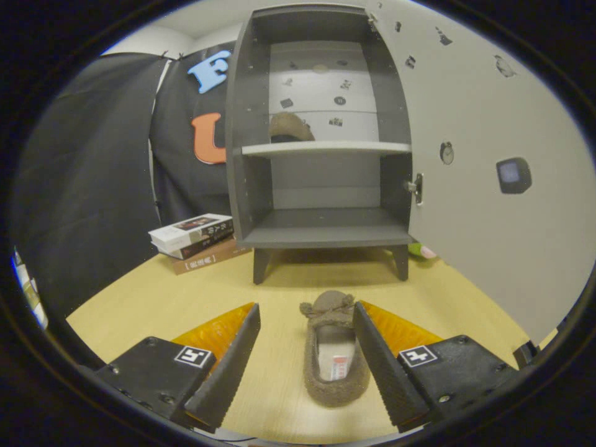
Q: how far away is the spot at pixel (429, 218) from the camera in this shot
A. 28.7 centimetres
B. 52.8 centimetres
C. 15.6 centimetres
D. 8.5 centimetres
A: A.
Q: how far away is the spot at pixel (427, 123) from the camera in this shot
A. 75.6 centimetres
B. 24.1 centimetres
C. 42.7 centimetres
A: B.
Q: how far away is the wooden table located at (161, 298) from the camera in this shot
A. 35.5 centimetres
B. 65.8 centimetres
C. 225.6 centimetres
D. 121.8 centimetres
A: A.
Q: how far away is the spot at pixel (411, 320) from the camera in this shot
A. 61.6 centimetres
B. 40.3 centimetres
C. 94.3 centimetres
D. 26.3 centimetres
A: D.
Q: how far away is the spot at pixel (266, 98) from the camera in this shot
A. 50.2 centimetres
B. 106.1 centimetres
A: A.
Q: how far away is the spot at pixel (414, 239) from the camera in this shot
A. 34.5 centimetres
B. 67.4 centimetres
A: A.
